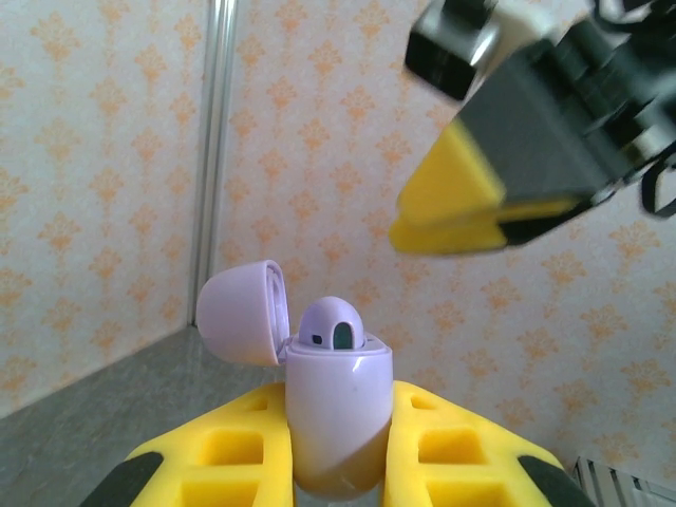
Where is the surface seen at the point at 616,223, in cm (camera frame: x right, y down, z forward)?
(38.6, -4.2, 56.0)

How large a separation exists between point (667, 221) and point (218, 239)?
28.47 inches

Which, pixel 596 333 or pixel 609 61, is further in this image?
pixel 596 333

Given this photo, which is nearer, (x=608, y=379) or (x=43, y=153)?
(x=43, y=153)

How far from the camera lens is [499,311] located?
640 millimetres

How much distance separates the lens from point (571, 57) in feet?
0.508

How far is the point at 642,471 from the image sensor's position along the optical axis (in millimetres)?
603

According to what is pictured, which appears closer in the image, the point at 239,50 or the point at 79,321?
the point at 79,321

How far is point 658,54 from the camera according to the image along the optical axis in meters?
0.159

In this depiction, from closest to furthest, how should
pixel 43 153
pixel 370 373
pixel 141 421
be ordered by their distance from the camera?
pixel 370 373 < pixel 43 153 < pixel 141 421

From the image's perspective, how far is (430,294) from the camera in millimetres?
678

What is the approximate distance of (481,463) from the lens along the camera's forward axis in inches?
2.49

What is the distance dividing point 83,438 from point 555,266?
67.3cm

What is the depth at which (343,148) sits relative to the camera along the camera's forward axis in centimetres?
68.9

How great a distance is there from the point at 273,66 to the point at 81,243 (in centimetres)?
41.8

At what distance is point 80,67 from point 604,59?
0.596 m

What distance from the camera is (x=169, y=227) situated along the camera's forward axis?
0.751 meters

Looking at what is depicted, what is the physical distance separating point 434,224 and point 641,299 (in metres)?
0.562

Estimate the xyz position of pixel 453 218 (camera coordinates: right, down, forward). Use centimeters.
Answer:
(4.5, -1.4, 15.5)

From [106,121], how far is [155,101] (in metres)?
0.095

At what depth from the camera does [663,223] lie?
54.0cm

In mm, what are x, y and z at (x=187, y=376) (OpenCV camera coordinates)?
(-235, 197, 668)

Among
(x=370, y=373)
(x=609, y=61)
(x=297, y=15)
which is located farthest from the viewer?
(x=297, y=15)
